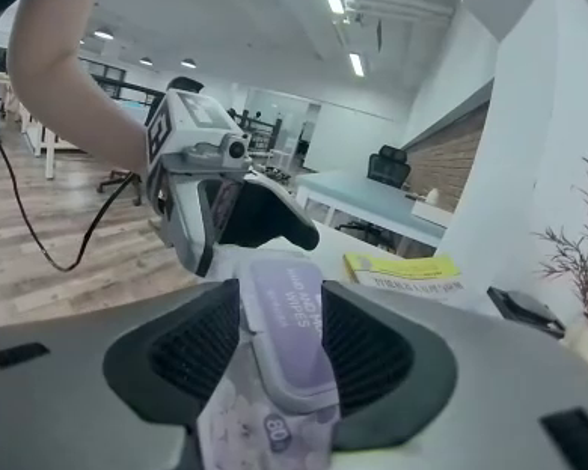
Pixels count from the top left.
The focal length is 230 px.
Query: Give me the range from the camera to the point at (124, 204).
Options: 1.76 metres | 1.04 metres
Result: 1.76 metres
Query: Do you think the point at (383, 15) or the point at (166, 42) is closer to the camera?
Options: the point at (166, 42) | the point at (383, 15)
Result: the point at (383, 15)
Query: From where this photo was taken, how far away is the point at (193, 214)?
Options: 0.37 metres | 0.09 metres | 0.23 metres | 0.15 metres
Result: 0.15 metres
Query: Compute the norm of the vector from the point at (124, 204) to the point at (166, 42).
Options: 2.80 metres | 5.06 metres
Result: 5.06 metres
